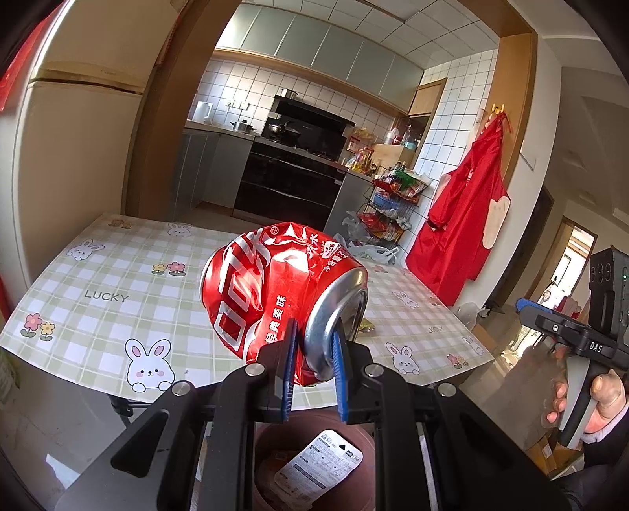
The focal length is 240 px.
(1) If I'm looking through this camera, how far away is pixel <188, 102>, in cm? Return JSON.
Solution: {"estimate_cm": 78.6}
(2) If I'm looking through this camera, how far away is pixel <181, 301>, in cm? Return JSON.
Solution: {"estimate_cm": 39.3}
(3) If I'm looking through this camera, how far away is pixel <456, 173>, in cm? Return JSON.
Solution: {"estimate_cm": 101.6}
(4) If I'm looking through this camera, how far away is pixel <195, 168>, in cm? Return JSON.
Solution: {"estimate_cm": 157.5}
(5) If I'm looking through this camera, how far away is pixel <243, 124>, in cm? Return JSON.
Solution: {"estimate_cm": 220.4}
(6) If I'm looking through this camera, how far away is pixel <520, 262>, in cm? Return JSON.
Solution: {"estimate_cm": 292.7}
